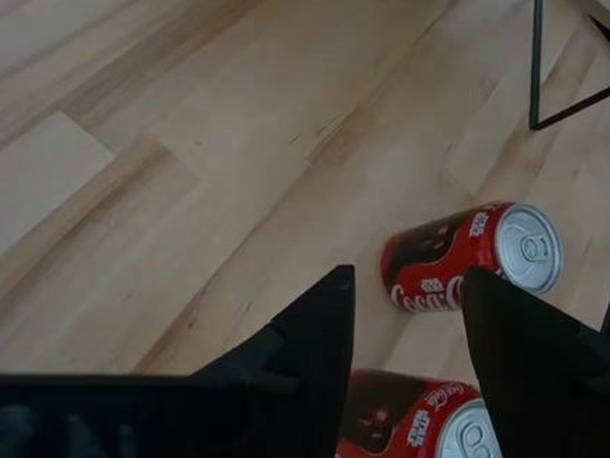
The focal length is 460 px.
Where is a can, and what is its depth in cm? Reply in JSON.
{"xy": [499, 238], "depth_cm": 25.7}
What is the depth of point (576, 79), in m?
0.55
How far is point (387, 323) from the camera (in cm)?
34.7
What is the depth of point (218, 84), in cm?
32.5
